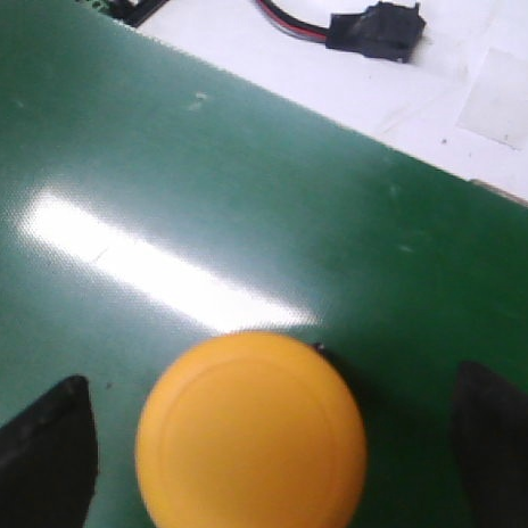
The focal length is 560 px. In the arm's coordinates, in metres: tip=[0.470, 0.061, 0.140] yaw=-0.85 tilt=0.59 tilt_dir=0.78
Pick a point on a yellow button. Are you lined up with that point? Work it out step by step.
Yellow button: at (250, 438)
Going straight down, the gripper lands at: (281, 414)
Gap right in the image ≈ -0.006 m
Gap up in the image ≈ -0.004 m
Image right, in the arm's axes = (cos(yaw), sin(yaw)) = (cos(-0.85), sin(-0.85)) = (0.660, -0.751)
Image up, in the arm's axes = (-sin(yaw), cos(yaw)) = (0.751, 0.660)
Move = gap right × image right + gap up × image up = -0.006 × (0.660, -0.751) + (-0.004) × (0.751, 0.660) = (-0.007, 0.002) m
Target = tip + move = (0.470, 0.061) + (-0.007, 0.002) = (0.463, 0.063) m
Distance to move = √((-0.007)² + 0.002²) = 0.007 m
Lined up (within 0.02 m)? 0.007 < 0.02, so yes
